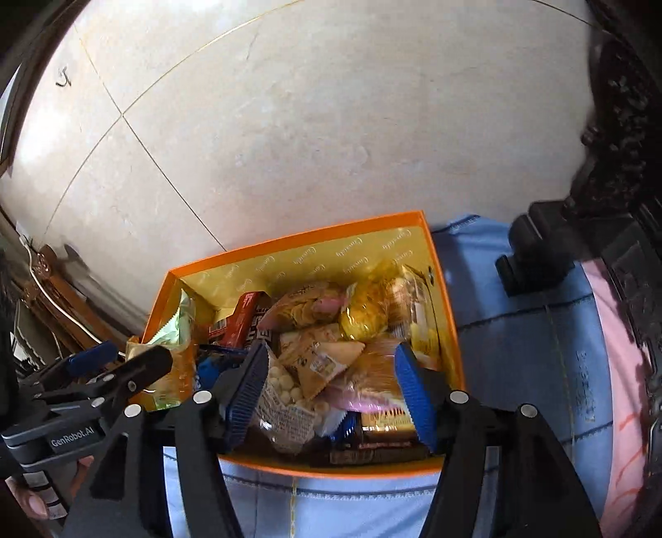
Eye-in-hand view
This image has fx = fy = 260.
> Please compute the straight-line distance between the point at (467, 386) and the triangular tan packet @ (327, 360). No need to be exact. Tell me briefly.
Somewhere around 15 cm.
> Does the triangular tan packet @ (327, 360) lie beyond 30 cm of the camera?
No
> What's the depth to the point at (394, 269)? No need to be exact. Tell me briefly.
28 cm, roughly.
